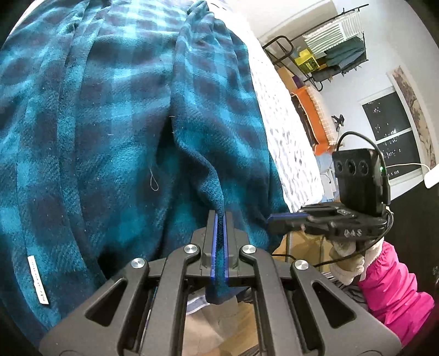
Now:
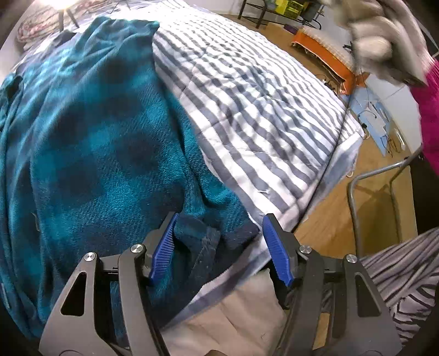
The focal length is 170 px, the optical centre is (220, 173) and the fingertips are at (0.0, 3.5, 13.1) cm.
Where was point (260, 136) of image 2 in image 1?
[285, 178]
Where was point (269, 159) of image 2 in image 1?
[287, 192]
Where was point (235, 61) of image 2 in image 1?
[279, 118]
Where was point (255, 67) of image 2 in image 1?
[288, 129]
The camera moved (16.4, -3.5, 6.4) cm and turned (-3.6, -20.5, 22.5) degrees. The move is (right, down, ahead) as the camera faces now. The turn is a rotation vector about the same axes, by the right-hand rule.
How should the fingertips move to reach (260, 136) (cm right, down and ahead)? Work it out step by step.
Match in image 1: (285, 178)
Lens distortion: small
Without the rotation = (285, 178) rotated by (3.6, 20.5, -22.5) degrees = (362, 122)
Shift in x = 362 − 260 = 102 px
Pixels from centre = 362 − 220 = 142 px
Depth = (focal length × move right − pixels from centre × move ahead) ÷ shift = (170 × 16.4 − 142 × 6.4) ÷ 102 = (2788 − 908.8) ÷ 102 = 1879.2 ÷ 102 = 18.4 cm
Right of the camera ≈ 4.5 cm
Down from the camera ≈ -4.2 cm
From the fingertips = (right, down, depth) − fingertips = (4.5, -4.2, 18.4) − (0.0, 3.5, 13.1) = (4.5, -7.7, 5.3) cm
Would the fingertips close on that exact spot? no
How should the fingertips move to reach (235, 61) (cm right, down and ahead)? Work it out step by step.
Match in image 1: (279, 118)
Lens distortion: large, but it mostly cancels out here
Without the rotation = (279, 118) rotated by (3.6, 20.5, -22.5) degrees = (325, 58)
Shift in x = 325 − 235 = 90 px
Pixels from centre = 325 − 220 = 105 px
Depth = (focal length × move right − pixels from centre × move ahead) ÷ shift = (170 × 16.4 − 105 × 6.4) ÷ 90 = (2788 − 672) ÷ 90 = 2116 ÷ 90 = 23.5 cm
Right of the camera ≈ 2.4 cm
Down from the camera ≈ -18.7 cm
From the fingertips = (right, down, depth) − fingertips = (2.4, -18.7, 23.5) − (0.0, 3.5, 13.1) = (2.4, -22.2, 10.4) cm
Would the fingertips close on that exact spot? no
